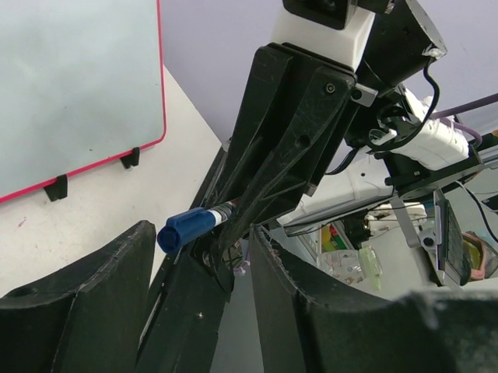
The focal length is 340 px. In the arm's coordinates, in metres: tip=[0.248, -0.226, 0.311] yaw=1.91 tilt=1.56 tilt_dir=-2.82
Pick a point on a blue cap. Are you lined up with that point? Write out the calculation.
Blue cap: pixel (189, 224)
Spot straight below the gripper: (189, 233)
Error right in the image: about 0.000 m
Error up in the image: about 0.004 m
Image right, in the arm's axes = (cos(yaw), sin(yaw)) = (cos(1.91), sin(1.91)) = (-0.333, 0.943)
Image up, in the arm's axes = (-sin(yaw), cos(yaw)) = (-0.943, -0.333)
Move = error right * image right + error up * image up = 0.000 * (-0.333, 0.943) + 0.004 * (-0.943, -0.333) = (-0.004, -0.001) m
Target = tip + move = (0.248, -0.226) + (-0.004, -0.001) = (0.244, -0.227) m
Length of the move = sqrt((-0.004)^2 + (-0.001)^2) = 0.004 m
Lined up (within 0.02 m)? 0.004 < 0.02, so yes
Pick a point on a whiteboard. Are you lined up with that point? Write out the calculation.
Whiteboard: pixel (49, 69)
Spot straight below the gripper: (189, 233)
Error right in the image: about -0.047 m
Error up in the image: about 0.267 m
Image right, in the arm's axes = (cos(yaw), sin(yaw)) = (cos(1.91), sin(1.91)) = (-0.333, 0.943)
Image up, in the arm's axes = (-sin(yaw), cos(yaw)) = (-0.943, -0.333)
Move = error right * image right + error up * image up = -0.047 * (-0.333, 0.943) + 0.267 * (-0.943, -0.333) = (-0.236, -0.133) m
Target = tip + move = (0.248, -0.226) + (-0.236, -0.133) = (0.012, -0.359) m
Length of the move = sqrt((-0.236)^2 + (-0.133)^2) = 0.271 m
Lined up (within 0.02 m)? 0.271 >= 0.02, so no
